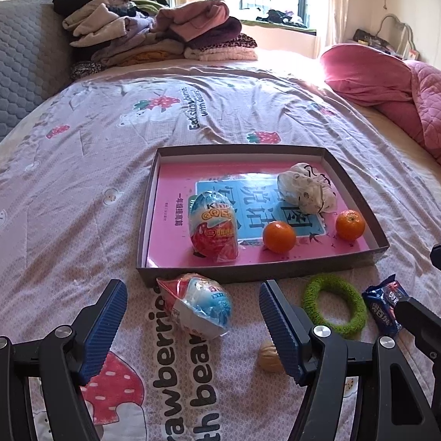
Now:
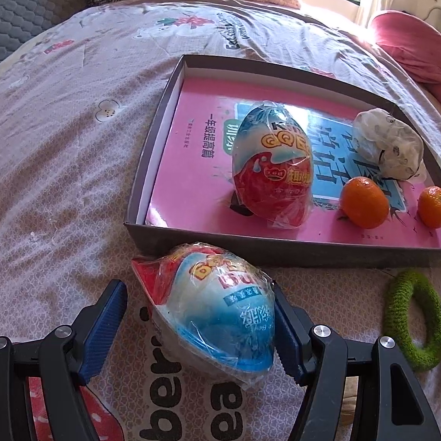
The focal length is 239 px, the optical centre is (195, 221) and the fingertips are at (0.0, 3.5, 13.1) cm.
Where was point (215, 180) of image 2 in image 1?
[183, 239]
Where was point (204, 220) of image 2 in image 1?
[179, 261]
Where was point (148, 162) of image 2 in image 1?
[143, 233]
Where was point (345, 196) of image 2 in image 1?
[264, 236]
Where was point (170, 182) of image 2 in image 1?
[158, 242]
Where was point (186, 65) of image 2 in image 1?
[160, 156]
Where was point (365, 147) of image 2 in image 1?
[292, 195]
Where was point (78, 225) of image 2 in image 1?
[106, 273]
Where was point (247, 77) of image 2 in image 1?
[204, 158]
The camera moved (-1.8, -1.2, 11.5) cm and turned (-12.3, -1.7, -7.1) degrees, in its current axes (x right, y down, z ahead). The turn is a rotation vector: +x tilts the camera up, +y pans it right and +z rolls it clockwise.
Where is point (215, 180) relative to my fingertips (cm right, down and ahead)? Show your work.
In image 1: (183, 239)
Lens distortion: small
Without the rotation = (183, 239) rotated by (12.3, 1.7, 7.1) degrees = (191, 186)
Disparity in x = 191 - 215 = -24 px
Pixels from centre = 191 - 195 = -4 px
Depth = (focal length × move right - pixels from centre × move ahead) / disparity = (239 × (-1.8) - (-4) × 11.5) / (-24) = (-430.2 - (-46)) / (-24) = -384.2 / (-24) = 16.0 cm
Right of the camera = (x - centre x) × depth / focal length = (215 - 195) × 16.0 / 239 = 1.3 cm
Down from the camera = (y - centre y) × depth / focal length = (180 - 221) × 16.0 / 239 = -2.7 cm
Offset = (right, down, depth) - fingertips = (1.3, -2.7, 16.0) - (0.0, 3.5, 13.1) = (1.3, -6.2, 2.9) cm
Between the fingers? no
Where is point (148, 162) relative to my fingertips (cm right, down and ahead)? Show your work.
In image 1: (143, 233)
Lens distortion: too large to triangulate
Estimated depth ≈ 14.9 cm
Right of the camera = (x - centre x) × depth / focal length = (148 - 195) × 14.9 / 239 = -2.9 cm
Down from the camera = (y - centre y) × depth / focal length = (162 - 221) × 14.9 / 239 = -3.7 cm
Offset = (right, down, depth) - fingertips = (-2.9, -3.7, 14.9) - (0.0, 3.5, 13.1) = (-2.9, -7.2, 1.8) cm
Between the fingers? no
